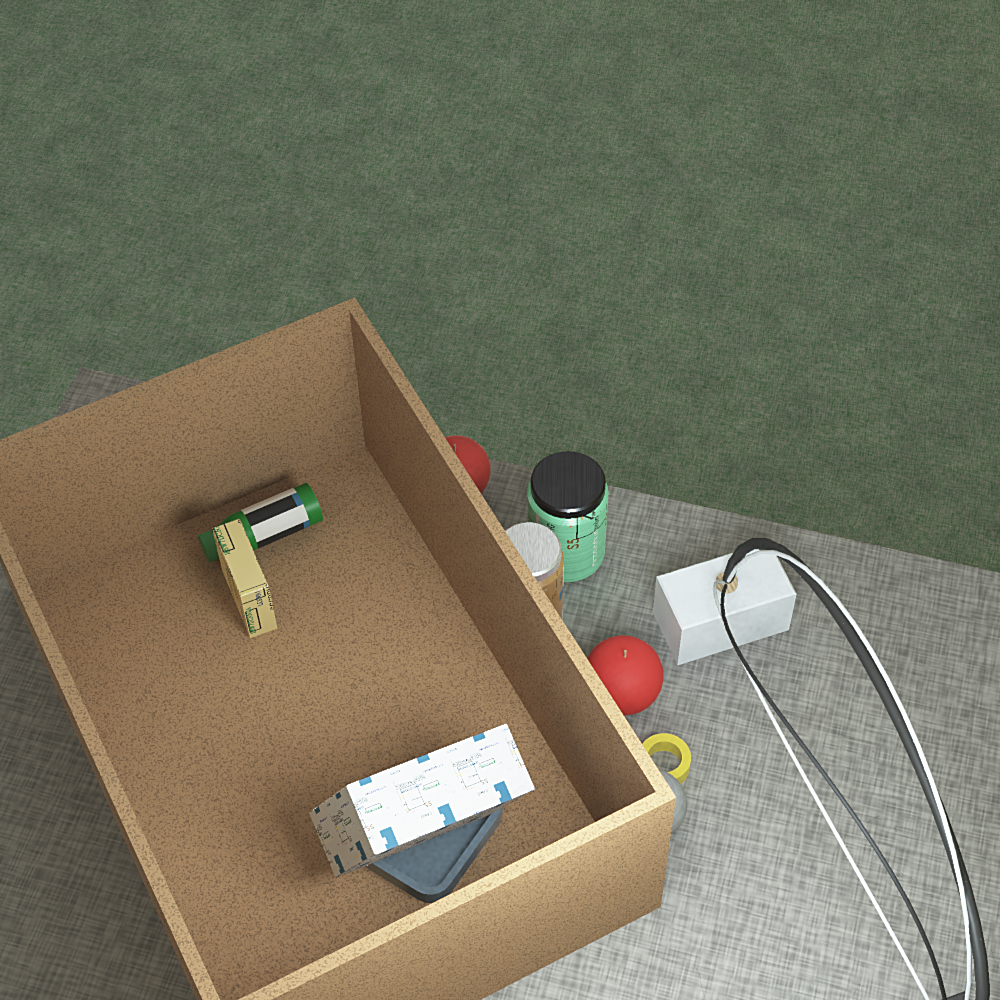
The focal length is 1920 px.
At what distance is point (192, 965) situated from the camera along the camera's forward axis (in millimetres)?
1461

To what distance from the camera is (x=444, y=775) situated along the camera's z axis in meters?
1.636

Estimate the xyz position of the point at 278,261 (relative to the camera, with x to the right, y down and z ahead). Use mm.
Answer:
(-356, -383, 3081)

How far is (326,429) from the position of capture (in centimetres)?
195.9

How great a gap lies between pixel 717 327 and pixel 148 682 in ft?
4.587

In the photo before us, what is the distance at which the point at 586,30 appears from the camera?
338.5cm

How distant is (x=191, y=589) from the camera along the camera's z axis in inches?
75.29

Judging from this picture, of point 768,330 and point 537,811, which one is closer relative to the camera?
point 537,811

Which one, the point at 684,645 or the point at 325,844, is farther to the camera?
the point at 684,645

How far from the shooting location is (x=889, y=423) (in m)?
2.879

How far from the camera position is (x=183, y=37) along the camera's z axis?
3.388 meters

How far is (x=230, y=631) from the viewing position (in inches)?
74.16

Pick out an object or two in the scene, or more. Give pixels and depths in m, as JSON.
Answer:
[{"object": "bottle", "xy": [271, 519], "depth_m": 1.912}, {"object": "box", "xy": [245, 578], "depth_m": 1.826}]

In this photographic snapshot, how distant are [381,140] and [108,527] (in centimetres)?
148.5

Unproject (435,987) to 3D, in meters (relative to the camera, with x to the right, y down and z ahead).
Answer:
(-0.054, 0.405, 1.594)

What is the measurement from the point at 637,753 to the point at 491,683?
1.026 ft

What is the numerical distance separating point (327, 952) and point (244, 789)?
0.181 m

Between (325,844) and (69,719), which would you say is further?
(69,719)
